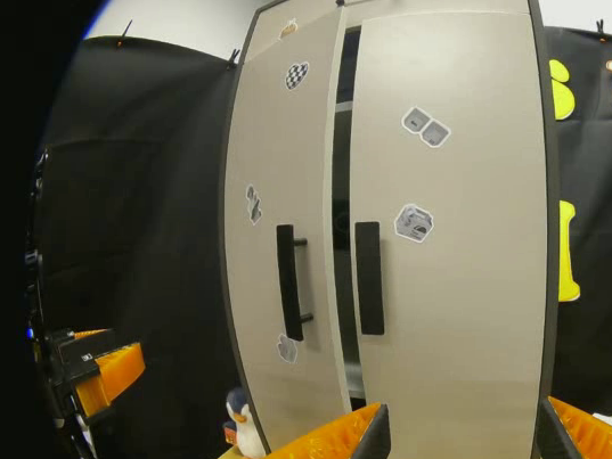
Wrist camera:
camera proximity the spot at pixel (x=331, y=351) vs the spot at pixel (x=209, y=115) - The spot at pixel (x=331, y=351).
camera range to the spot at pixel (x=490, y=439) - 307 millimetres.
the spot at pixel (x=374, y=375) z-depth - 384 millimetres.
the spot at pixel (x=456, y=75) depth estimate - 356 millimetres.
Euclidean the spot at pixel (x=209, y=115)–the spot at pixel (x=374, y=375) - 1078 millimetres.
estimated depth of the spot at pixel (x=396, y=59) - 391 millimetres.
